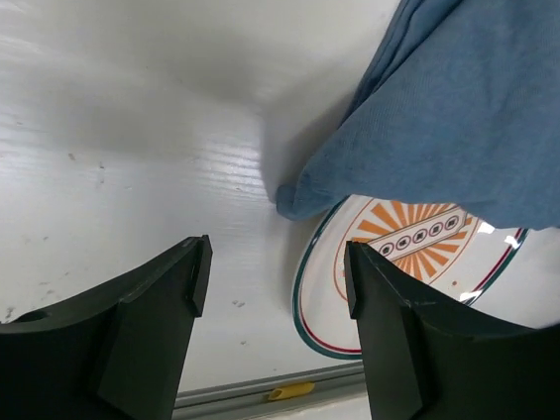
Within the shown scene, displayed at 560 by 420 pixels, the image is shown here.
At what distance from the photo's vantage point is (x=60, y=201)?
16.5 cm

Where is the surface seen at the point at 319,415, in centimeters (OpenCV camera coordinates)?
(3.7, 19.3, 36.4)

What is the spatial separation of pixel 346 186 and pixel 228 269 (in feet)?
0.288

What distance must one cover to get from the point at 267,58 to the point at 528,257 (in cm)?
34.2

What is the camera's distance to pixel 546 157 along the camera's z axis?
0.238 meters

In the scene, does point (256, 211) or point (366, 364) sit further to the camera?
point (256, 211)

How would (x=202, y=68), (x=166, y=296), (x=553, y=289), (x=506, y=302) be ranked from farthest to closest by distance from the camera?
(x=553, y=289), (x=506, y=302), (x=202, y=68), (x=166, y=296)

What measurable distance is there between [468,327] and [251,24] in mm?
137

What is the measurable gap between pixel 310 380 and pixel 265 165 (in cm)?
22.2

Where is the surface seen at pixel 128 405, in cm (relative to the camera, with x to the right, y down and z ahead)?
(-3.3, 4.3, 8.6)

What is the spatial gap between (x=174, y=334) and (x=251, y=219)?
9.9 centimetres

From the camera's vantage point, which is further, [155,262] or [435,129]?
[435,129]

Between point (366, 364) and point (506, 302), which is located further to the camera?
point (506, 302)

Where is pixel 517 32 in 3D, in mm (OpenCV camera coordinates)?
(115, -86, 182)

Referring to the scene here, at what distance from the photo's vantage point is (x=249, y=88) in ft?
0.556

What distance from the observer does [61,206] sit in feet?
0.547

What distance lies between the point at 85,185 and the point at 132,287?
88 mm

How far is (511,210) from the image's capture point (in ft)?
0.775

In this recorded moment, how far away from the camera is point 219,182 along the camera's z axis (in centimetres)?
19.0

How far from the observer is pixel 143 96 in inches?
6.08

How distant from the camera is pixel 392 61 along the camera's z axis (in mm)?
185

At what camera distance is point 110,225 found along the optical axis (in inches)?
7.11

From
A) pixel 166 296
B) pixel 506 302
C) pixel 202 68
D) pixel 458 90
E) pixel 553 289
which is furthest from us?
pixel 553 289
